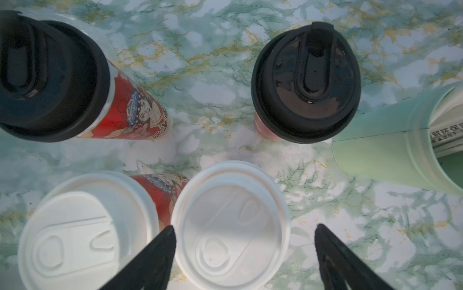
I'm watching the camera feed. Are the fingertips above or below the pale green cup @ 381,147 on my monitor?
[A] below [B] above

[A] below

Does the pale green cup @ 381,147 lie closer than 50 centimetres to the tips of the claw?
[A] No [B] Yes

[B] Yes

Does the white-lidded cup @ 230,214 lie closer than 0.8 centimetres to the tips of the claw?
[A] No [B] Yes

[A] No

